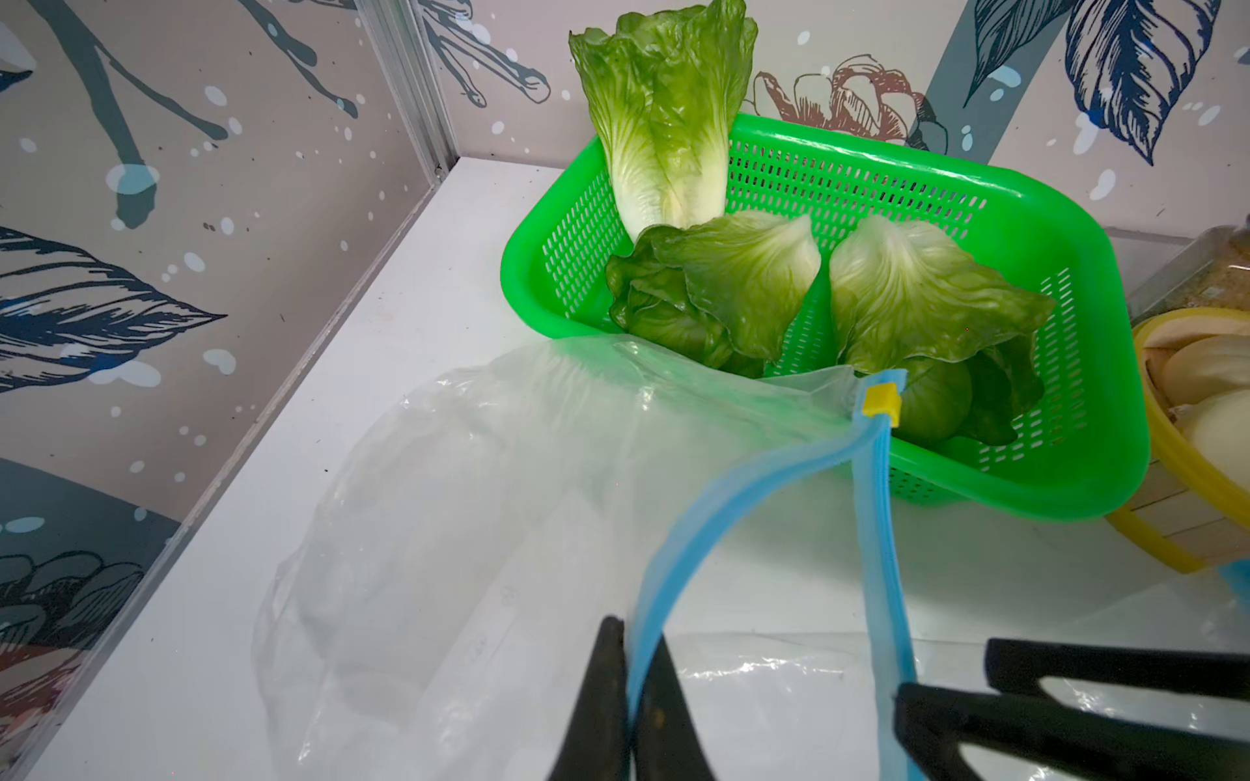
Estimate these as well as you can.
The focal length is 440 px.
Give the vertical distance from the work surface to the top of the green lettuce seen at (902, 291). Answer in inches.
4.7 in
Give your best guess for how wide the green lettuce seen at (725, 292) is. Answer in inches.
4.8 in
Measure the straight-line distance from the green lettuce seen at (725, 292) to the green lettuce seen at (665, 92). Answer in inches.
5.6 in
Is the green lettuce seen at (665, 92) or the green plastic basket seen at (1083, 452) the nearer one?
The green plastic basket
